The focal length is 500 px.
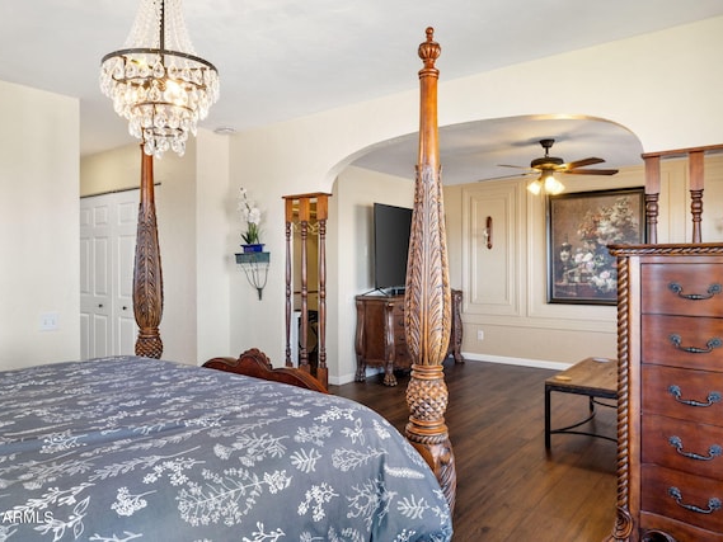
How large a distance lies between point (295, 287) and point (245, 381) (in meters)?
3.67

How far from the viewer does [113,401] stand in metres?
1.58

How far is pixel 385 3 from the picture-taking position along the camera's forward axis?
7.63 feet

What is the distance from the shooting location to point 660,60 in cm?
256

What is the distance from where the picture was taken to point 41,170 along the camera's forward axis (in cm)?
350

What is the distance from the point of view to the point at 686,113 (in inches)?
97.3

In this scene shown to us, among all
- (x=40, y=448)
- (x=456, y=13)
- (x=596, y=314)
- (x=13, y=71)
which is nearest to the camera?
(x=40, y=448)

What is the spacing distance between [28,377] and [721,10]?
343 cm

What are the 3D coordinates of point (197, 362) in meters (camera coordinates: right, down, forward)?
(-1.43, 0.80, 4.42)

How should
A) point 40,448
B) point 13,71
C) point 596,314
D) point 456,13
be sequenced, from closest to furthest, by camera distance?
point 40,448 → point 456,13 → point 13,71 → point 596,314

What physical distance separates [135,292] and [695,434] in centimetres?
265

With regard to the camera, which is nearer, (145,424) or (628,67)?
(145,424)

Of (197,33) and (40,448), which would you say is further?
(197,33)

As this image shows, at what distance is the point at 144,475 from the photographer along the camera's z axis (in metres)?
1.02

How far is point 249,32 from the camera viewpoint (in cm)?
263

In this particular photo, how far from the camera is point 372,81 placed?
10.8ft

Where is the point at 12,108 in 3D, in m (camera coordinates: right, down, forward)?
(-2.33, -1.08, 3.39)

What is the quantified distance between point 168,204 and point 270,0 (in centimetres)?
275

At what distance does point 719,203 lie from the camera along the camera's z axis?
16.4 feet

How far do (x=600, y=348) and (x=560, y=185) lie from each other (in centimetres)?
220

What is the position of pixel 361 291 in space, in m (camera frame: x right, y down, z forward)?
(0.00, 0.23, 5.62)

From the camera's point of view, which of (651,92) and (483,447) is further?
(483,447)

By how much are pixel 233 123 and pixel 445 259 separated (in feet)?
10.6
